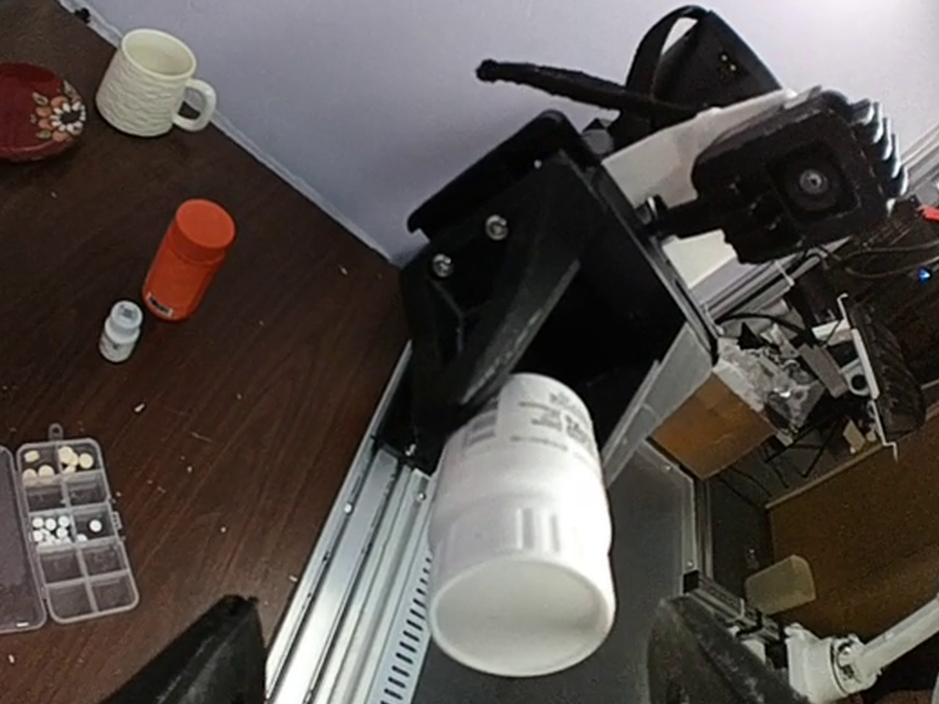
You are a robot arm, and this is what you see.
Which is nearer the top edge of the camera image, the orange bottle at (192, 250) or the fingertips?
The orange bottle at (192, 250).

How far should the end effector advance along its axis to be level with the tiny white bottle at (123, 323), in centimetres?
31.9 centimetres.

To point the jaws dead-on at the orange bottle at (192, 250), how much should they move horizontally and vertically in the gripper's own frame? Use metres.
Left by 0.208 metres, down by 0.049 metres.

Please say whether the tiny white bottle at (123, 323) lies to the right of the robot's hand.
Nope.

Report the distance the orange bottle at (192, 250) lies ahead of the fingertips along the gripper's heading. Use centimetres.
36.3 centimetres.

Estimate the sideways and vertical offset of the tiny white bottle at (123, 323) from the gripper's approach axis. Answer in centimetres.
Left by 25.7 centimetres, down by 9.1 centimetres.

